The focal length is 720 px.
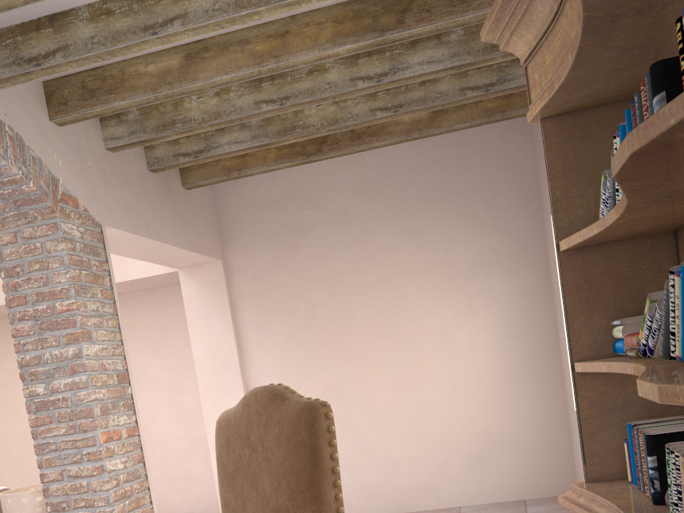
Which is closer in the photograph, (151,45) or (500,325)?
(151,45)

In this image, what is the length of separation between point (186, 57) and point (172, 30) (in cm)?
57

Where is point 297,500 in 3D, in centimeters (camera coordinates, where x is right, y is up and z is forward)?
(-11, -57, 165)

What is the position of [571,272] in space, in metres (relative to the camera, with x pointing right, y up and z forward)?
(0.54, -0.04, 1.73)

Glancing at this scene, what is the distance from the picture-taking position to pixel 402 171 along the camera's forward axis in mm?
5867

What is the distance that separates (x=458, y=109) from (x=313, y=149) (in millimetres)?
1015

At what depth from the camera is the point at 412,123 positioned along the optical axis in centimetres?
523

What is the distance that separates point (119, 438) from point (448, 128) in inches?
116

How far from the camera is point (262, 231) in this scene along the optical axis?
605cm

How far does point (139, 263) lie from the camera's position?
246 inches

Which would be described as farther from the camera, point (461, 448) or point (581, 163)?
point (461, 448)

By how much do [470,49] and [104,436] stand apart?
2.77 metres

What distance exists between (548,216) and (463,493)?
2.17 meters

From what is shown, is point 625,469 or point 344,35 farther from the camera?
point 344,35

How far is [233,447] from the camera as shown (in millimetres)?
1892

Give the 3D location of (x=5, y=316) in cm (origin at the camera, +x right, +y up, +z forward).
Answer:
(-330, -59, 720)

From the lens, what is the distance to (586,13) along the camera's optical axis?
1266mm

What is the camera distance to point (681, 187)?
113 centimetres

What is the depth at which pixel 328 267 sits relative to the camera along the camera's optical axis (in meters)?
5.90

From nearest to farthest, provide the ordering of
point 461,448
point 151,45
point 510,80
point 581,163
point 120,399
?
point 581,163
point 151,45
point 120,399
point 510,80
point 461,448

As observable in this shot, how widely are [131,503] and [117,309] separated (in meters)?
1.10

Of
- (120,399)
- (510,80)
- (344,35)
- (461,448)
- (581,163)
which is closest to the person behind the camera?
(581,163)

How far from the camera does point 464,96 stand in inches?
182
